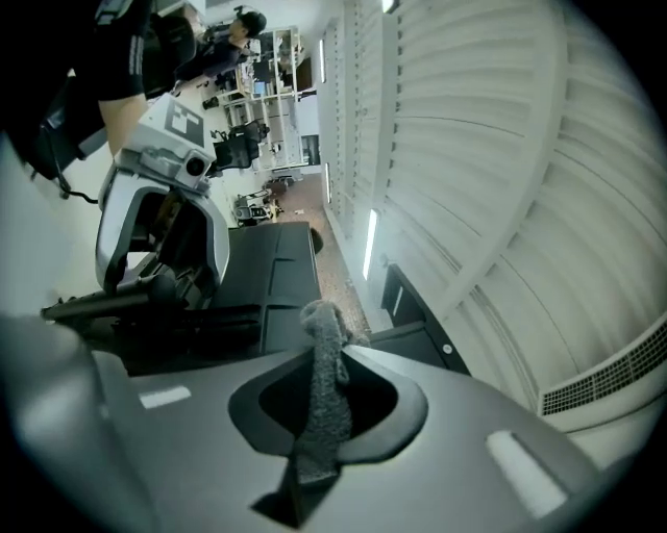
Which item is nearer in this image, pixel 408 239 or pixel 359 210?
pixel 408 239

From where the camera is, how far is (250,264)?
380mm

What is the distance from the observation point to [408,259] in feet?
6.39

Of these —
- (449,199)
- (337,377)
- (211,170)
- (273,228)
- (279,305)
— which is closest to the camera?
(337,377)

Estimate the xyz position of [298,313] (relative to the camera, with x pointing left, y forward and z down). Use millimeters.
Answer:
(67, 285, 90)

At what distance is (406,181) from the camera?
1647 mm

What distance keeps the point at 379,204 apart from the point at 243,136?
93.06 inches

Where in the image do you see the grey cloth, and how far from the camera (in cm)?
[328,384], 7.4 cm

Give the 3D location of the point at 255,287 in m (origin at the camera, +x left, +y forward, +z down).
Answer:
(0.170, 0.318, 0.047)

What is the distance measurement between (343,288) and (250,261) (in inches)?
113.50

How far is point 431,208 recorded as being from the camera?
137.0 cm

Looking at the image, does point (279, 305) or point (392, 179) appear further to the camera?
point (392, 179)

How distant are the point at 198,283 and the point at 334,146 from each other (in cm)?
526.3

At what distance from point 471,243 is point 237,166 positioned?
9.802 ft

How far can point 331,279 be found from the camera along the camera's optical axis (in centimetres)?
335.7

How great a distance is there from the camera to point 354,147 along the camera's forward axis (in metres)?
2.88

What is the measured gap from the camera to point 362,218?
3337 mm

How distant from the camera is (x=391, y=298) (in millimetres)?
242
